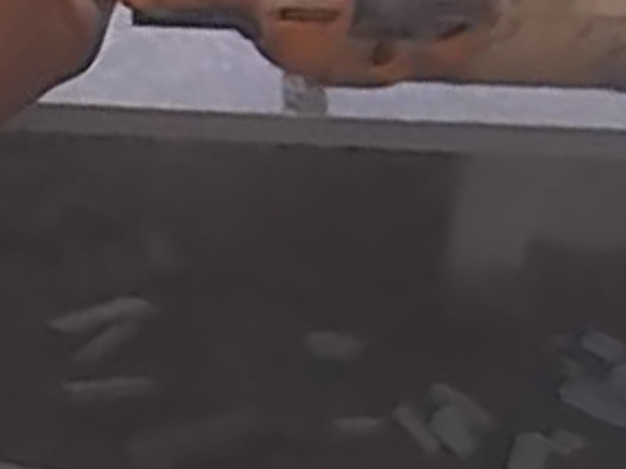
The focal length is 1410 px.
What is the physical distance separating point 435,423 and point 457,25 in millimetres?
306

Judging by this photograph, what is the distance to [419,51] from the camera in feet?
1.36

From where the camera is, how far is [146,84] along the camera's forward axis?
0.55m

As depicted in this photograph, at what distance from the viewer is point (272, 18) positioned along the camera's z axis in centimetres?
40.8

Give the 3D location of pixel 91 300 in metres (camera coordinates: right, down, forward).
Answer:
(-0.116, 0.035, 0.738)

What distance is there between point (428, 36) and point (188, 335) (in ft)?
1.11

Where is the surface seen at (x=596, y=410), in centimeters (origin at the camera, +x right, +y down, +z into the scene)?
(13.8, 8.6, 68.2)

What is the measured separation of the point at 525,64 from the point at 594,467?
0.29 meters

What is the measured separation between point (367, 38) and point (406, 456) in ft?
0.99

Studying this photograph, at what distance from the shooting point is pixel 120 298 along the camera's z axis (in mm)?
734

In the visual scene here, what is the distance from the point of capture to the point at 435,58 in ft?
1.37

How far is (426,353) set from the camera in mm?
704

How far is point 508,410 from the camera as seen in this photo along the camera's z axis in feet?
2.24

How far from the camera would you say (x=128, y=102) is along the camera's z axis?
0.55 meters

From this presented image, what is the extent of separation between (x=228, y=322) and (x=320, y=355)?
53 mm

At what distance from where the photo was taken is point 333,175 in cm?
77.3

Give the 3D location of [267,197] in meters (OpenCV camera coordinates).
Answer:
(-0.025, -0.020, 0.771)
